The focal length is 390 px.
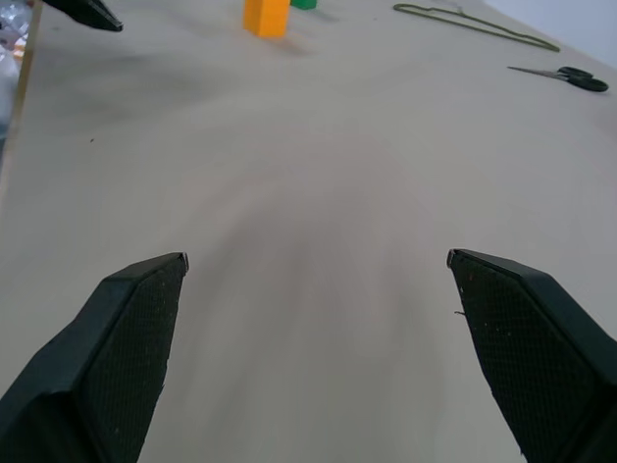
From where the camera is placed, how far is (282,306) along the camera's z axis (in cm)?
15.7

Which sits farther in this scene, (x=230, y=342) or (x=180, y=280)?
(x=230, y=342)

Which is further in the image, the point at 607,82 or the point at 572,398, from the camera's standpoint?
the point at 607,82

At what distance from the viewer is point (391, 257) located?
0.619 feet

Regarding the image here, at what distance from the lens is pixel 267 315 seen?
0.500ft

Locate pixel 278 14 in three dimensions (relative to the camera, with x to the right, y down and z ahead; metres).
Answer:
(-0.030, -0.214, 0.378)

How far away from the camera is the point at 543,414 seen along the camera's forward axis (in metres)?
0.07

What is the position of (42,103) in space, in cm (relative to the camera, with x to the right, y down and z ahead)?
(-15.9, -7.6, 22.6)

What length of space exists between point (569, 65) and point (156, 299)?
28.73 inches

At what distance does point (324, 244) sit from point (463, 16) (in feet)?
2.27

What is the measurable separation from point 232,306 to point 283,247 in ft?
0.14

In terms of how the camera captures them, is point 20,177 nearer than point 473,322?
No

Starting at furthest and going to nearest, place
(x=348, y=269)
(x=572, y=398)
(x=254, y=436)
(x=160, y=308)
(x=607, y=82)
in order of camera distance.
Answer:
(x=607, y=82)
(x=348, y=269)
(x=254, y=436)
(x=160, y=308)
(x=572, y=398)

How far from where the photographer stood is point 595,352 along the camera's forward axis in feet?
0.20

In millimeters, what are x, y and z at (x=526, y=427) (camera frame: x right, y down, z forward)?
(40, 36, 71)

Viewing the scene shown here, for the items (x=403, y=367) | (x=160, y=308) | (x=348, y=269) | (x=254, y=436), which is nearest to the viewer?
(x=160, y=308)

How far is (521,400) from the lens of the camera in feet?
0.24

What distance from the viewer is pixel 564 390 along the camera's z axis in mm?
63

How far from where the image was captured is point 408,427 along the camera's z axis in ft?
0.42

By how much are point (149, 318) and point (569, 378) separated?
0.248 ft

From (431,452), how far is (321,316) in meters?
0.06

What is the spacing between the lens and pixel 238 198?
0.655 ft
